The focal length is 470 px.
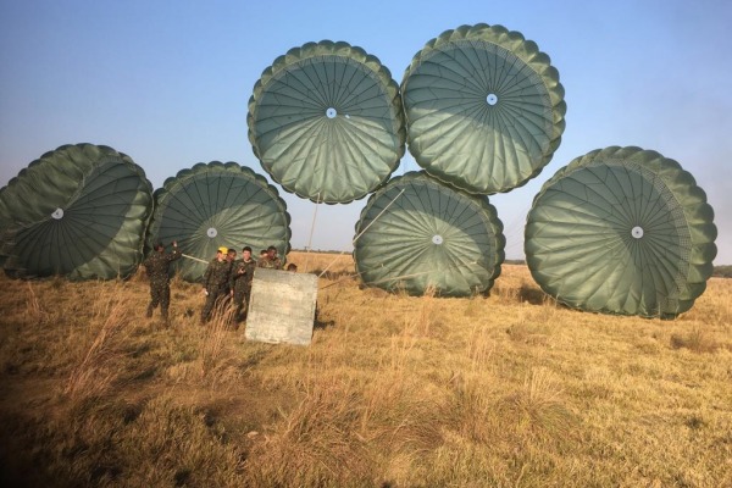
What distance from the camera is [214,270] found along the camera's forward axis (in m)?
9.92

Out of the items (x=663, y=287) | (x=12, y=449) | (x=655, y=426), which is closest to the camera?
(x=12, y=449)

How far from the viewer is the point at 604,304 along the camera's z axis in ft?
45.2

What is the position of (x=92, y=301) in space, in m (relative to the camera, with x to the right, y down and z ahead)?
(-6.46, 1.37, 11.11)

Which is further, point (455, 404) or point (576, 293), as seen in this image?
point (576, 293)

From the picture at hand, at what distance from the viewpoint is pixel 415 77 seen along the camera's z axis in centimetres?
1373

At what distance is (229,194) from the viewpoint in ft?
50.6

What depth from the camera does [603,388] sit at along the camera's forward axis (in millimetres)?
6445

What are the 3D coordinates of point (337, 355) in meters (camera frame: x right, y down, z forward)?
(-0.44, 1.73, 7.29)

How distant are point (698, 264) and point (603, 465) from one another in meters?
11.2

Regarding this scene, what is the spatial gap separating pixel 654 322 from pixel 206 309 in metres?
11.8

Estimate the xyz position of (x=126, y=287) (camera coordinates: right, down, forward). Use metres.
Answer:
(-7.27, 1.31, 14.27)

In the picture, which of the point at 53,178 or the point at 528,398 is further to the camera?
the point at 53,178

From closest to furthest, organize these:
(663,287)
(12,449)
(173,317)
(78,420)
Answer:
(12,449), (78,420), (173,317), (663,287)

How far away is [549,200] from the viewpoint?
45.8ft

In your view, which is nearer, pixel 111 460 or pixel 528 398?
pixel 111 460

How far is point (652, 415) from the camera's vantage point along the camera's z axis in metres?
5.54

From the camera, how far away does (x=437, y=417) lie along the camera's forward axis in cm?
509

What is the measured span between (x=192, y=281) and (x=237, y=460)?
42.7 ft

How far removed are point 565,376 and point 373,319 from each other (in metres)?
4.83

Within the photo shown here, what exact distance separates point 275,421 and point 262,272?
12.0ft

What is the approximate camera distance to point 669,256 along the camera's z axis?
43.2ft

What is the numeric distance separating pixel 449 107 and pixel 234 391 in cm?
1075
